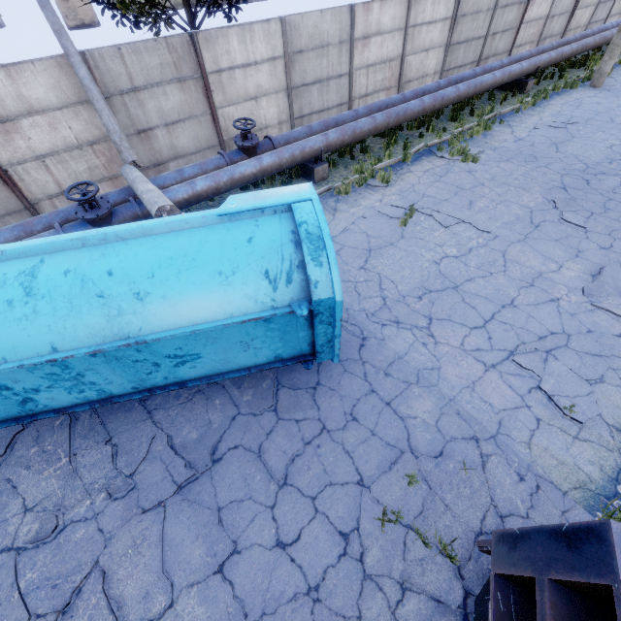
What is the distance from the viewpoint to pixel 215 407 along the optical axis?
5184 millimetres

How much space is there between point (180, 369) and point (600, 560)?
14.9 feet

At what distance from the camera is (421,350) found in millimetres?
5660

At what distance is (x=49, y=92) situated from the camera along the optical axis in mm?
7426

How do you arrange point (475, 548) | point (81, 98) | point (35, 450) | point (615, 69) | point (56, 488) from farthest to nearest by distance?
point (615, 69), point (81, 98), point (35, 450), point (56, 488), point (475, 548)

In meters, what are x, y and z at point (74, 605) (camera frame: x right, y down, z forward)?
(-2.75, 3.44, 3.62)

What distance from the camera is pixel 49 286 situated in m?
3.54

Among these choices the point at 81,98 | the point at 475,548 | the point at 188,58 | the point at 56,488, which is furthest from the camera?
the point at 188,58

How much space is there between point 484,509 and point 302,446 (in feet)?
8.26

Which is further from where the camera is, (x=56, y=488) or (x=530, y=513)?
(x=56, y=488)

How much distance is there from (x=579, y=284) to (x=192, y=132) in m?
11.1

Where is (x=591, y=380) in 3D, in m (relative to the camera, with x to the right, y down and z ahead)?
(4.59, 1.15, 5.07)

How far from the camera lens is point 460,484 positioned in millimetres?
4184

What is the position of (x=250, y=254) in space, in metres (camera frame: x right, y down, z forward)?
(-0.72, -0.67, 3.75)

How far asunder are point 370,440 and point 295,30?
1214 cm

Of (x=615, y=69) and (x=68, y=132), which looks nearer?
(x=68, y=132)

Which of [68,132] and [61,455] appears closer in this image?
[61,455]

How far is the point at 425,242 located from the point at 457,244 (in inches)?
29.6

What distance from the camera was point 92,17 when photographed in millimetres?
46312

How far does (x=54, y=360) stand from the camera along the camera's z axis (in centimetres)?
358

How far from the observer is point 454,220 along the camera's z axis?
8.20m

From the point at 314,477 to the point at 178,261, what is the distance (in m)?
3.44

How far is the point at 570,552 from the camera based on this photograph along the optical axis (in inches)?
88.2
